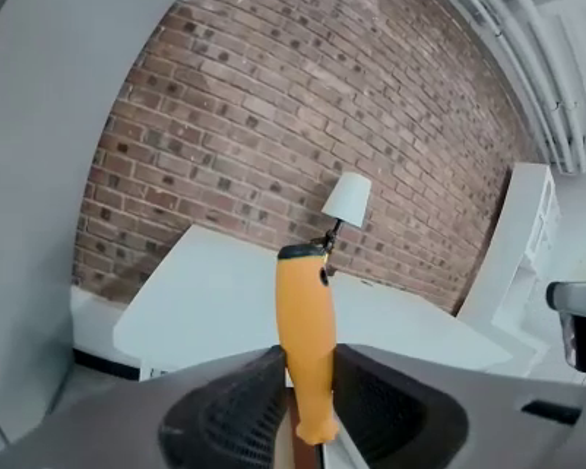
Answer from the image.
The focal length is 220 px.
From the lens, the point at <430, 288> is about 48.1 inches away.
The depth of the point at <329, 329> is 3.8 inches.
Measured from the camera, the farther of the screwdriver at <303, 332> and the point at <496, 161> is the point at <496, 161>.
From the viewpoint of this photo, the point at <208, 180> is 28.5 inches away.
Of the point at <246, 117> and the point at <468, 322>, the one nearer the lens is the point at <246, 117>.
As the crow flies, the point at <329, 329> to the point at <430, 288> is 56.7 inches.
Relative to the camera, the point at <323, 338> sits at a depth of 3.7 inches.
